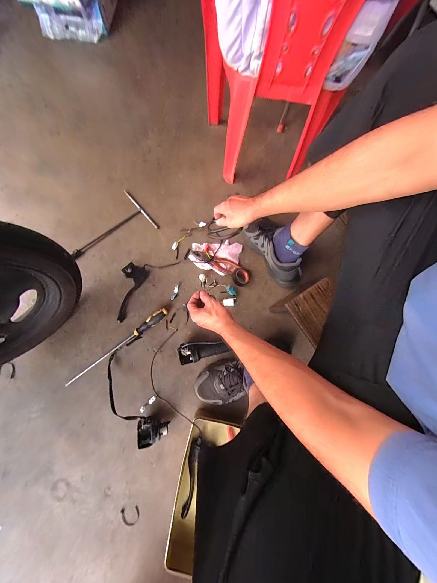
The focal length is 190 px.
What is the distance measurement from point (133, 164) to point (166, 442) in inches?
37.47

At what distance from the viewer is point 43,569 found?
455 mm

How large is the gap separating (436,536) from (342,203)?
0.358 m

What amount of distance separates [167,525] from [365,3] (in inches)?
47.06

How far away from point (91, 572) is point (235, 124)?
48.93 inches

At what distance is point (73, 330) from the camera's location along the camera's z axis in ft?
1.920

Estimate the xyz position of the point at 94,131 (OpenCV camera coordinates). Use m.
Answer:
(-0.504, -0.653, 0.782)

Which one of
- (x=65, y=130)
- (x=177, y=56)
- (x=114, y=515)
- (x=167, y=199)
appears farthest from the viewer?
(x=177, y=56)

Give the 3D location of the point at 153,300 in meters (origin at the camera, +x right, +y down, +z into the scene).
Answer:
(-0.208, 0.030, 0.614)

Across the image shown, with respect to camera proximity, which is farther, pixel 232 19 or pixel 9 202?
pixel 9 202

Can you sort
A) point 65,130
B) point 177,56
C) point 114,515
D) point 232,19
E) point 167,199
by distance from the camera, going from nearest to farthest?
point 232,19 < point 114,515 < point 167,199 < point 65,130 < point 177,56

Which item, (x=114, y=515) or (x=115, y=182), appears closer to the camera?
(x=114, y=515)

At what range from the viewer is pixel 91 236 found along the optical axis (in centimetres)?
67.9

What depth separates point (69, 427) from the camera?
52.8 centimetres

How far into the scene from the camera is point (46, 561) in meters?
0.458

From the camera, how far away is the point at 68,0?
32.72 inches

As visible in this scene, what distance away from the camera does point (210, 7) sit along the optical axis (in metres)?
0.457

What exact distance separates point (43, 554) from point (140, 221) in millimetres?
913

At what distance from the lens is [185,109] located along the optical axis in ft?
2.554

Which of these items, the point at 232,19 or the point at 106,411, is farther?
the point at 106,411

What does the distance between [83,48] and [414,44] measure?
4.724ft

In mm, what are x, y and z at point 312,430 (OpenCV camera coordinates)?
(101, 149, 205)

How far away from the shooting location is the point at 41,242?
0.408m
